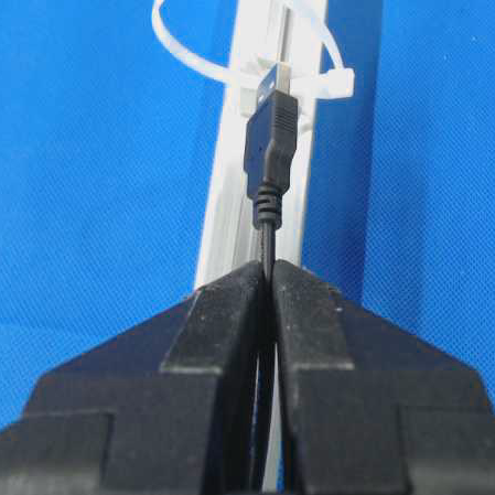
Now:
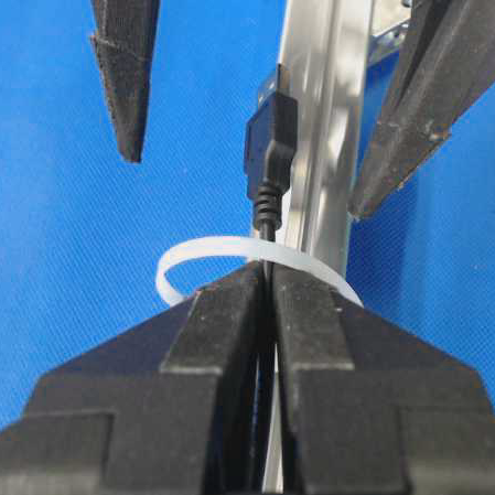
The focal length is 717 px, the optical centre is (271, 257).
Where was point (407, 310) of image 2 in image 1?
[379, 95]
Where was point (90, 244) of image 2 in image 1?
[93, 44]
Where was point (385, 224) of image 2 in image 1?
[359, 25]
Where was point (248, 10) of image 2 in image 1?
out of view
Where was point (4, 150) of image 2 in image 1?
out of view
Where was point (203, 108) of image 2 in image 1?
out of view
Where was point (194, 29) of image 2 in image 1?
out of view
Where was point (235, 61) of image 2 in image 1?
out of view
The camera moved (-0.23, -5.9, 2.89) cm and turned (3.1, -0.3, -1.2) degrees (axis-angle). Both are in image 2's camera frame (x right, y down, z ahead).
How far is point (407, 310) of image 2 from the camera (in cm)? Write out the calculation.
Match in image 1: (379, 95)
Lens distortion: small
Corrected for the turn = (379, 95) rotated by (-3.1, 0.3, 1.2) degrees = (385, 138)
Disparity in y = 138 - 310 = -172 px
Pixels from centre = 138 - 257 = -119 px
Depth = (focal length * move down - pixels from centre * move ahead) / disparity = (717 * (-5.9) - (-119) * 2.89) / (-172) = (-4230.3 - (-343.91)) / (-172) = -3886.39 / (-172) = 22.6 cm
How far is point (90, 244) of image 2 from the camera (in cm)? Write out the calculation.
Match in image 1: (93, 44)
Lens distortion: small
Corrected for the turn = (93, 44) rotated by (-3.1, 0.3, 1.2) degrees = (104, 82)
Disparity in y = 82 - 244 = -162 px
Pixels from centre = 82 - 257 = -175 px
Depth = (focal length * move down - pixels from centre * move ahead) / disparity = (717 * (-5.9) - (-175) * 2.89) / (-162) = (-4230.3 - (-505.75)) / (-162) = -3724.55 / (-162) = 23.0 cm
